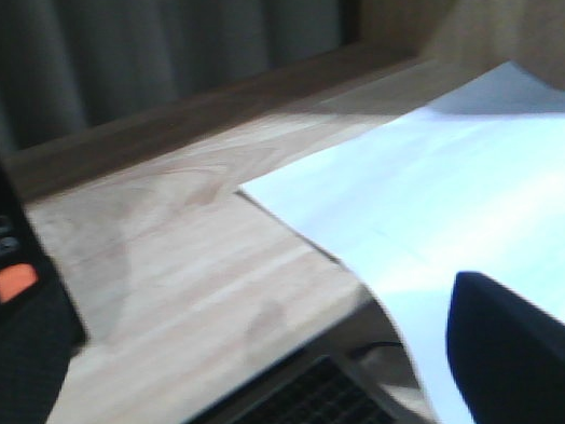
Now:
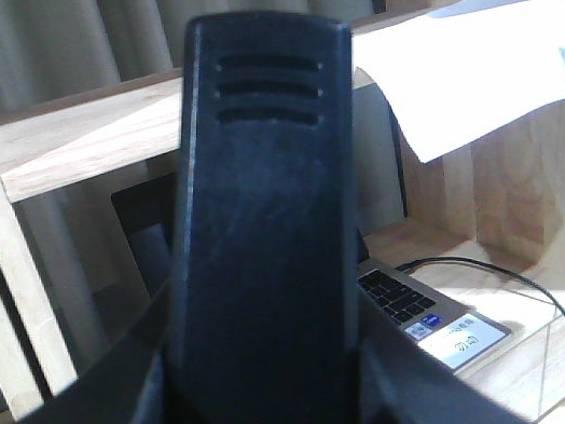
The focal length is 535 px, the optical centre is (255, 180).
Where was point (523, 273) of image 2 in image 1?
hidden
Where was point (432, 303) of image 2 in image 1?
[391, 422]
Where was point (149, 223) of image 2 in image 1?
hidden
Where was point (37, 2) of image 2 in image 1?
out of view
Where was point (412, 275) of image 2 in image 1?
[364, 363]
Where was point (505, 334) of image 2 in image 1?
out of view
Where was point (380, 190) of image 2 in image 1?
hidden
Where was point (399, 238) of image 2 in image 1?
hidden
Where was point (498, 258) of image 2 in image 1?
hidden
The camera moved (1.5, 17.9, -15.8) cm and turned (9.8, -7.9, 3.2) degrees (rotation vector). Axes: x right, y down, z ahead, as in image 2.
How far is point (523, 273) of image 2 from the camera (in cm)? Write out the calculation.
In image 1: hidden, so can't triangulate
Depth by eye ≈ 68.2 cm
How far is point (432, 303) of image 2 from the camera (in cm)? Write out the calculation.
In image 1: (391, 422)
Lens distortion: small
Without the rotation = (391, 422) rotated by (-9.8, 7.9, -3.2) degrees = (510, 548)
Disparity in y = 548 - 303 = 245 px
Pixels from centre = 548 - 180 = 368 px
Depth = (focal length × move down - pixels from centre × move ahead) / disparity = (535 × 17.9 - 368 × (-15.8)) / 245 = (9576.5 - (-5814.4)) / 245 = 15390.9 / 245 = 62.8 cm
